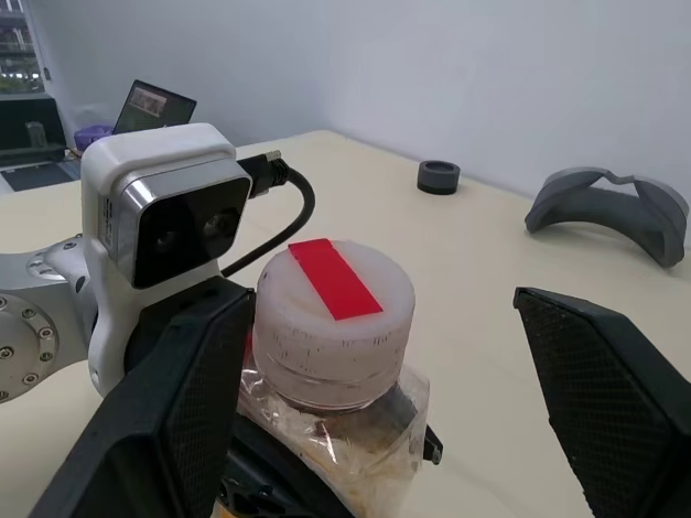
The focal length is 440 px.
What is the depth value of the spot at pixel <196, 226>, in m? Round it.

Approximately 0.14m

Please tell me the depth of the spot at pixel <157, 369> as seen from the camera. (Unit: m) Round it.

Approximately 0.07m

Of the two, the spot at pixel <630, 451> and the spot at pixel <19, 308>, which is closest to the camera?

The spot at pixel <630, 451>

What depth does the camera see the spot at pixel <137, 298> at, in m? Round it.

Approximately 0.15m

